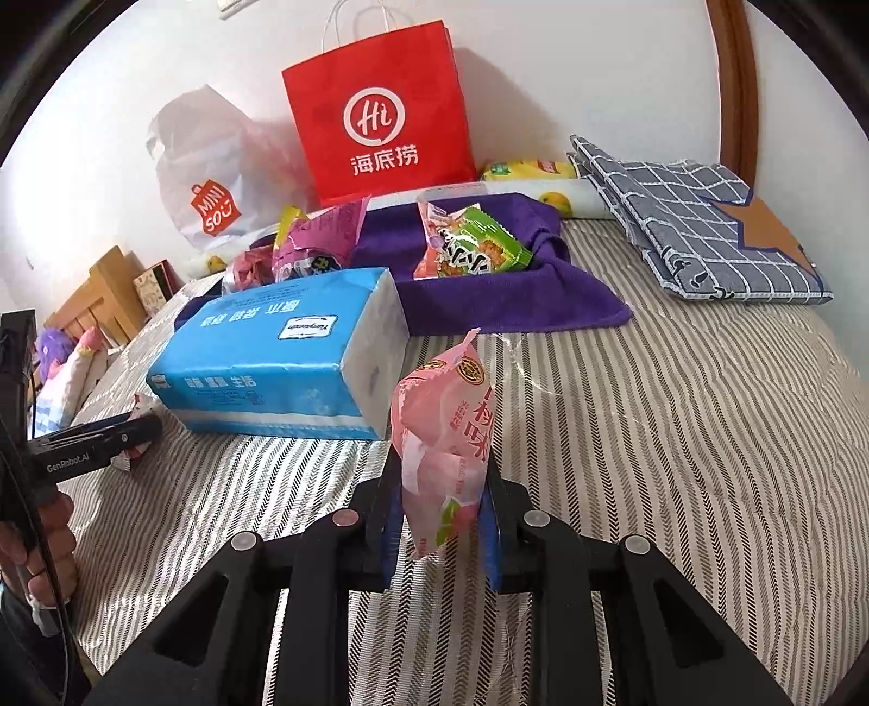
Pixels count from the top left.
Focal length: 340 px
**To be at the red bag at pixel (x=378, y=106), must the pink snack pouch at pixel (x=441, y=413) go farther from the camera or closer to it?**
farther

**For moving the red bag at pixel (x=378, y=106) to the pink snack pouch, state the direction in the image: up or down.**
down

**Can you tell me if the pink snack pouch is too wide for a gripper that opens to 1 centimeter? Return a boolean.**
true

